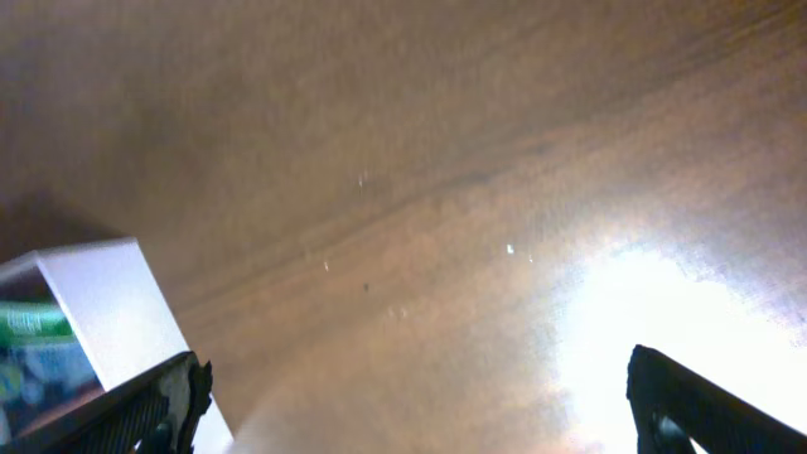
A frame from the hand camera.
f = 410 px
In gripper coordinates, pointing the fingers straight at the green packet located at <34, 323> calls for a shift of 23.1 cm to the left and 9.1 cm down.
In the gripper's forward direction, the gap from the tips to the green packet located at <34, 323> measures 13.3 cm.
